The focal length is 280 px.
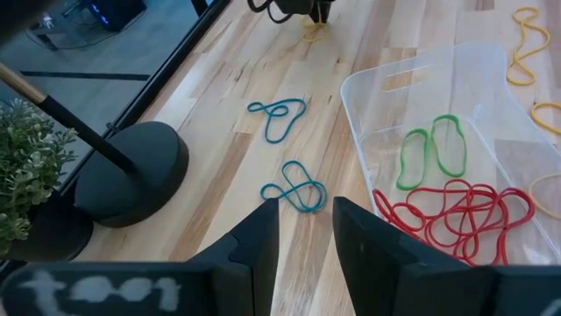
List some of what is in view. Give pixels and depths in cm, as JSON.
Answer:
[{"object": "bin", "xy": [421, 97], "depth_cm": 33.3}]

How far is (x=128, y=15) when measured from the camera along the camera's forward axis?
2807mm

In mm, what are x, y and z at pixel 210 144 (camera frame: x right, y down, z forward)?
(-97, -22, 385)

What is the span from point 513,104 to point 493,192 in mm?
116

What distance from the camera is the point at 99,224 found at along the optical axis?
0.356 m

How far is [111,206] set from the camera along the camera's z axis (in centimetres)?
33.4

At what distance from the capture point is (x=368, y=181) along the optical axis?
0.949 feet

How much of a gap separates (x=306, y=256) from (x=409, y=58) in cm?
29.2

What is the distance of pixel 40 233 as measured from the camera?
0.963 feet

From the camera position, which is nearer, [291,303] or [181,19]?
[291,303]

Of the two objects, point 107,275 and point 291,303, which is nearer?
point 107,275

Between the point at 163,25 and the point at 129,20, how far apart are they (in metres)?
0.517

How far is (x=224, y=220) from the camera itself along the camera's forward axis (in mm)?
310

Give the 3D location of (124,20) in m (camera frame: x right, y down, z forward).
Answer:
(-1.573, -1.392, 2.790)

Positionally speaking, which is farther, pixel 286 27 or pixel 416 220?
pixel 286 27

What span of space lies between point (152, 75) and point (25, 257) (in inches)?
12.79

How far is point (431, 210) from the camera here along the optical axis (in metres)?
0.256

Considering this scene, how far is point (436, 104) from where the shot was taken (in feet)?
1.056
